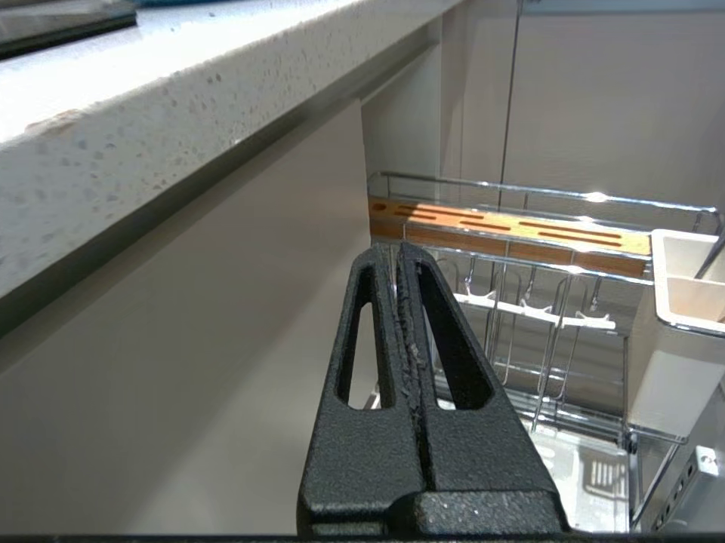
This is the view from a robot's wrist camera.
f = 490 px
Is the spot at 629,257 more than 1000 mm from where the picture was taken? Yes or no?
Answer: no
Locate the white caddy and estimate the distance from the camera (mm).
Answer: 691,302, 482 mm
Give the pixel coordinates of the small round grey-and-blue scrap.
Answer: I can't see the small round grey-and-blue scrap here.
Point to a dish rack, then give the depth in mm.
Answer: 531,249, 570 mm
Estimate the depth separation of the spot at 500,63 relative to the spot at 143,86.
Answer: Looks like 487 mm.
